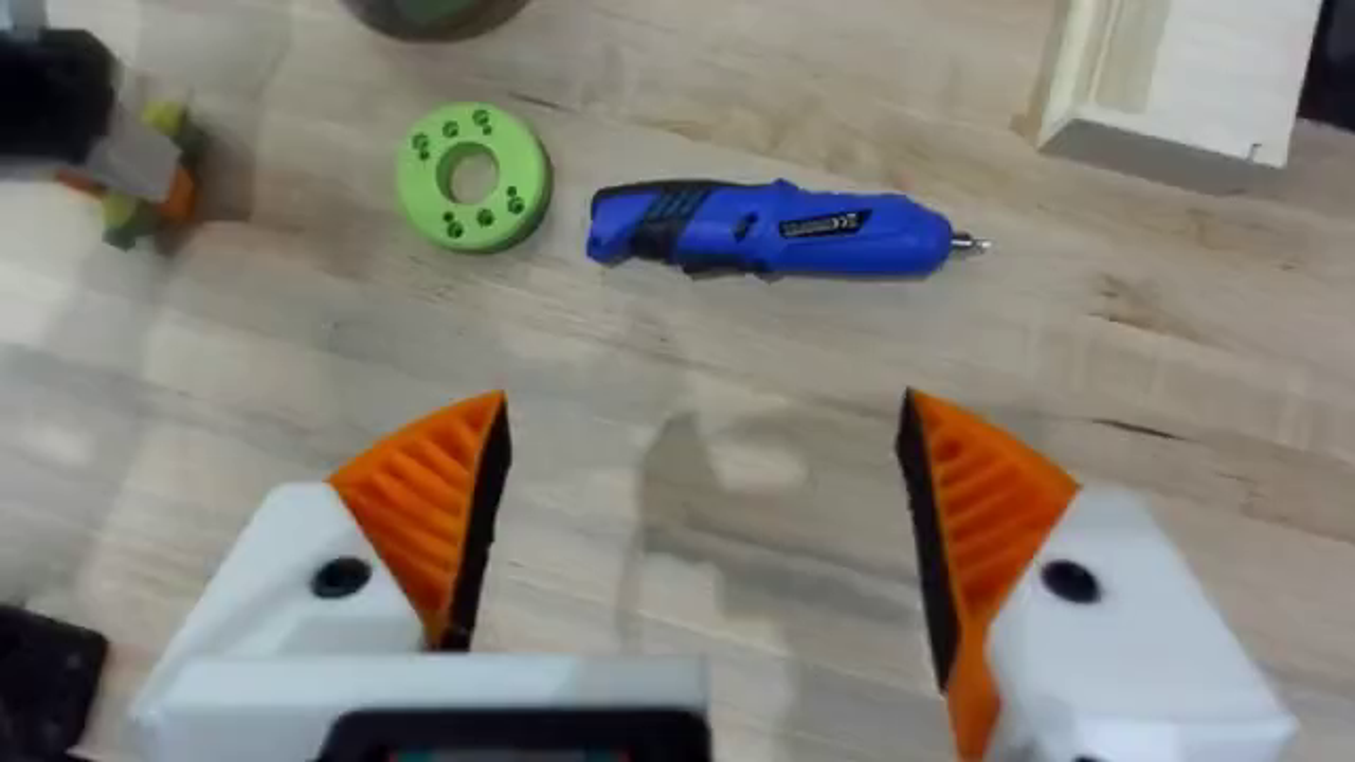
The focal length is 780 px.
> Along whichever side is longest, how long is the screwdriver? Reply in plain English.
I'd guess 203mm.
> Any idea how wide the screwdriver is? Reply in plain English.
Just about 52mm.
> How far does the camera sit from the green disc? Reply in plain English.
It's roughly 472mm from the lens.
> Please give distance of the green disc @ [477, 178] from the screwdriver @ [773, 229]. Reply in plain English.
The distance is about 186mm.
